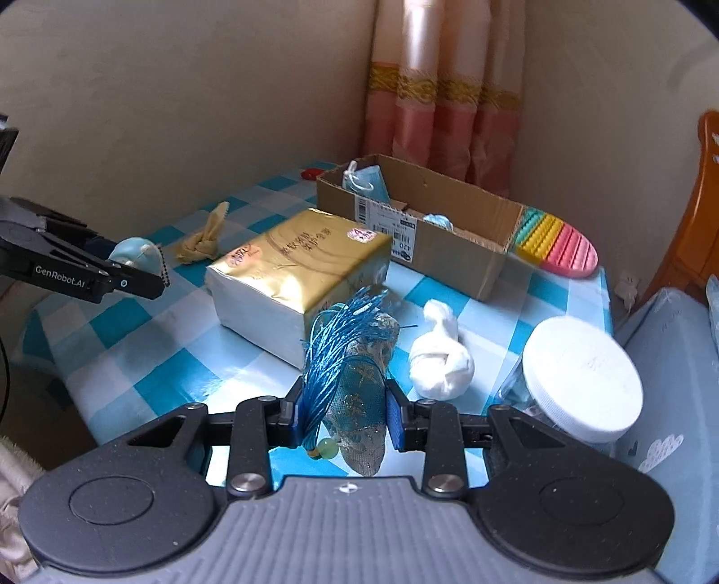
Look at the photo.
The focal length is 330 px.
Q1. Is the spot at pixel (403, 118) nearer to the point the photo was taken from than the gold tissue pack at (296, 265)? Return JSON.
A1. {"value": false}

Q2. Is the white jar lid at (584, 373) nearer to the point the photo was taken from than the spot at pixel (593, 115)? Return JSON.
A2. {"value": true}

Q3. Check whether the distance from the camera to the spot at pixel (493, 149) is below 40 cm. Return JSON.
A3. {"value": false}

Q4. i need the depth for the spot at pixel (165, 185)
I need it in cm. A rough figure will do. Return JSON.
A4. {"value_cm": 38}

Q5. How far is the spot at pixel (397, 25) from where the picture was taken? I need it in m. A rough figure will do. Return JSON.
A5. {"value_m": 0.50}

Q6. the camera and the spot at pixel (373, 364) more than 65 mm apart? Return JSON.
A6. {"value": true}

